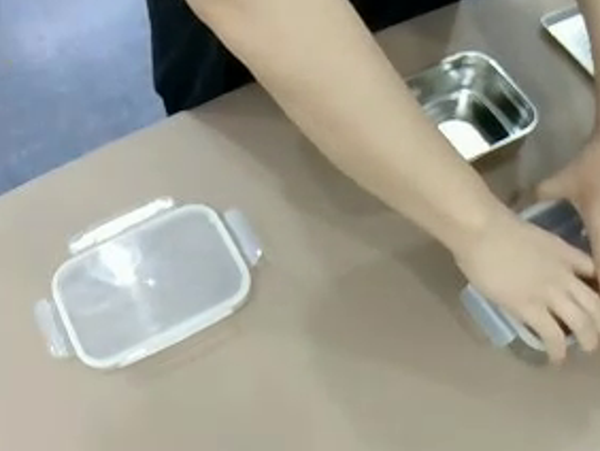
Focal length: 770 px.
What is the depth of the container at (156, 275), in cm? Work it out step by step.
Physical size: about 23.5 cm
Edges: (44, 331), (249, 228)
Size in pixels = sqrt((249 - 44)^2 + (331 - 228)^2) = 229 px
Depth = focal length * physical size / size in pixels = 770 * 23.5 / 229 = 79.0 cm
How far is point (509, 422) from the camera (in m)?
0.70
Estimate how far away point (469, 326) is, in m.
0.74
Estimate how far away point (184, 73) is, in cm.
89.6
